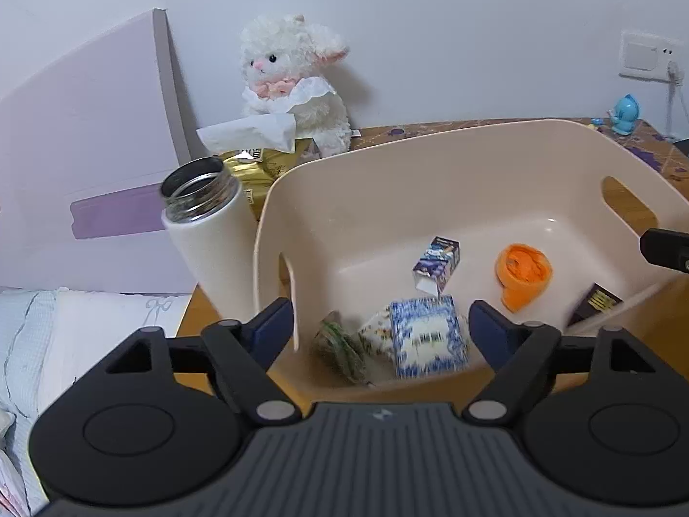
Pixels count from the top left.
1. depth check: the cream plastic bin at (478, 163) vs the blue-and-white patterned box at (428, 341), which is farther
The cream plastic bin
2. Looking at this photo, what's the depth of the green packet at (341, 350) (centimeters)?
24 centimeters
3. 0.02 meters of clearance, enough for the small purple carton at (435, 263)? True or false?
False
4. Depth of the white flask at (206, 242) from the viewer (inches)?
8 inches
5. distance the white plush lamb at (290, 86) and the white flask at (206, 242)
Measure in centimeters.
28 centimeters
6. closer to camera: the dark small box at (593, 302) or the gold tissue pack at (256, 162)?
The dark small box
